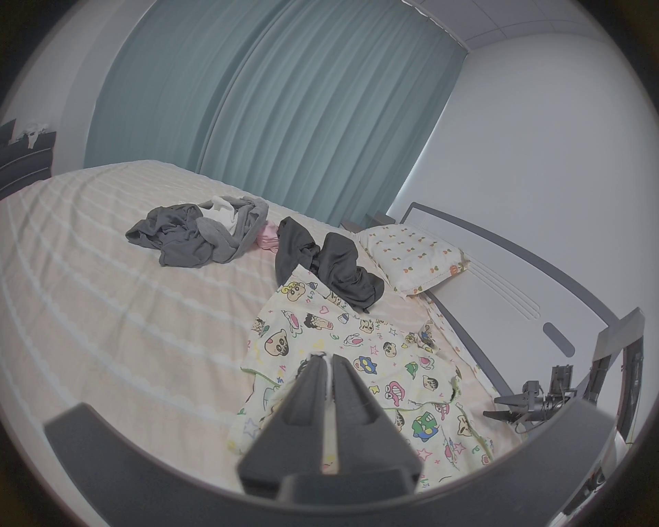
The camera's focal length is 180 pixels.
As far as I can tell, the surface at column 416, row 158 is 139.1 centimeters from the camera.
The additional distance from the camera to the surface at column 187, row 235, beyond the surface at column 229, row 366, is 10.2 centimeters.
In this image, the depth of the surface at column 464, row 272 is roughly 72.8 centimeters.
